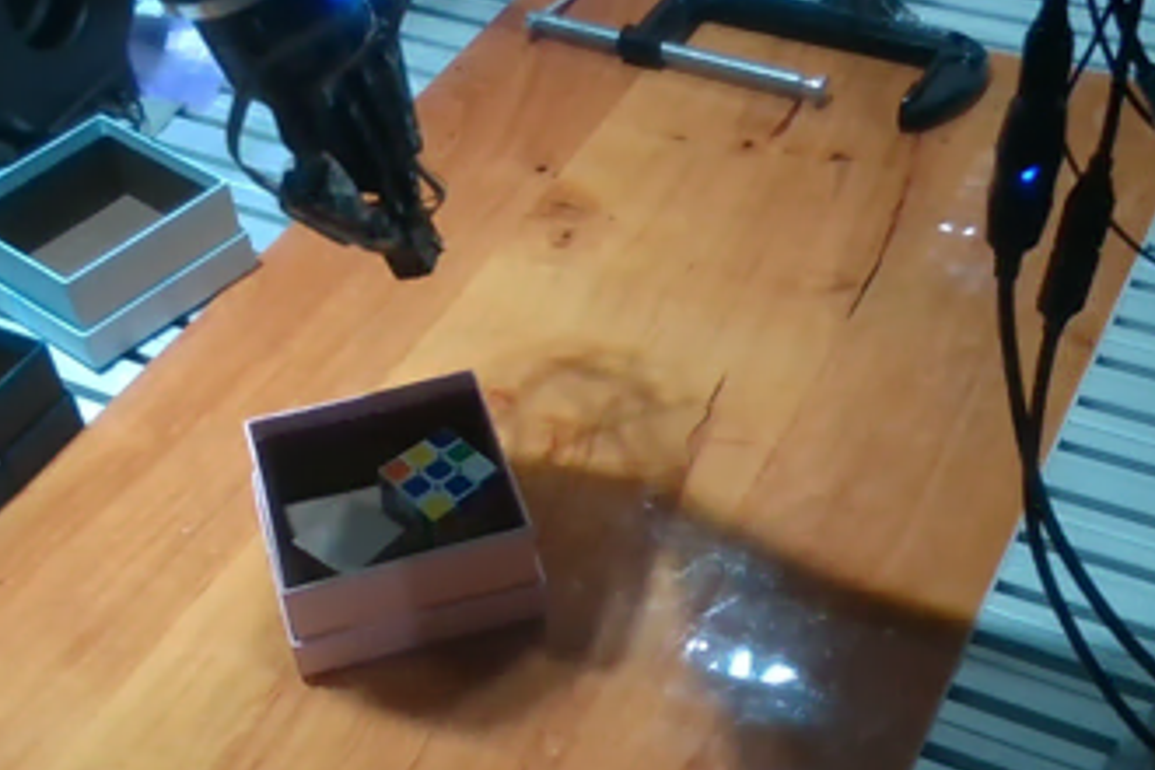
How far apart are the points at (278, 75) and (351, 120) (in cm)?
4.4
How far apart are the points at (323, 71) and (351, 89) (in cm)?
4.5
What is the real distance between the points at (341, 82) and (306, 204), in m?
0.066
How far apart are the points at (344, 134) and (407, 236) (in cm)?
6.8
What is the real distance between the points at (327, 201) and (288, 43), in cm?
7.0
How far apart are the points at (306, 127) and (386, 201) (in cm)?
6.4
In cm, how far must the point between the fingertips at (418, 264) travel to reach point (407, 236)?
3.0
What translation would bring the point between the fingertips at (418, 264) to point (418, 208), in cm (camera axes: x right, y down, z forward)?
0.2, -2.5, -2.0
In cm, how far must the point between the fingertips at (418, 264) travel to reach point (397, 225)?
3.6
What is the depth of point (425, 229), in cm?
82.7
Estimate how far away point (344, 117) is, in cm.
75.0
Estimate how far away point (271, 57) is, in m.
0.711
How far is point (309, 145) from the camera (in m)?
0.738
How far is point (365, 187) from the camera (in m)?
0.780
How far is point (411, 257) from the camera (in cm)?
81.8
